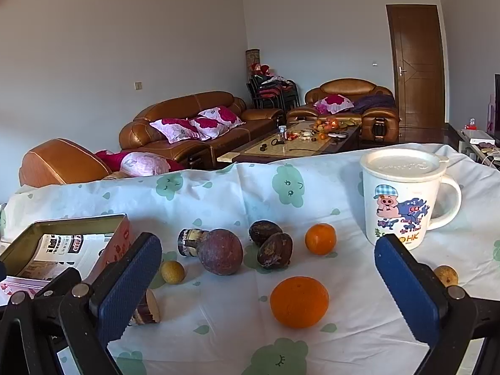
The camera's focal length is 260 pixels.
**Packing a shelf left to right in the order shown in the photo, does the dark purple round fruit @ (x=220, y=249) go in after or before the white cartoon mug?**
Before.

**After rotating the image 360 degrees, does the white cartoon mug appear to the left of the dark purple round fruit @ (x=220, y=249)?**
No.

